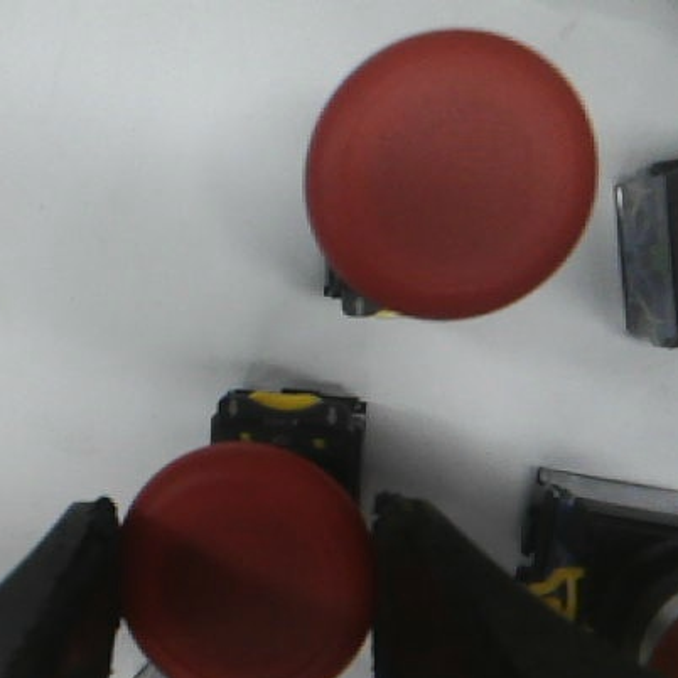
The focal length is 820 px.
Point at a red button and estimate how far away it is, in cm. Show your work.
Position in the image: (451, 161)
Edge pixels: (306, 174), (596, 174)
Apparent size = 596 - 306 = 290 px
Physical size: about 3.8 cm
Depth = focal length * physical size / apparent size = 820 * 3.8 / 290 = 10.7 cm
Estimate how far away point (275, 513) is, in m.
0.118
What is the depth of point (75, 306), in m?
0.191
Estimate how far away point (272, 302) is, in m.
0.189
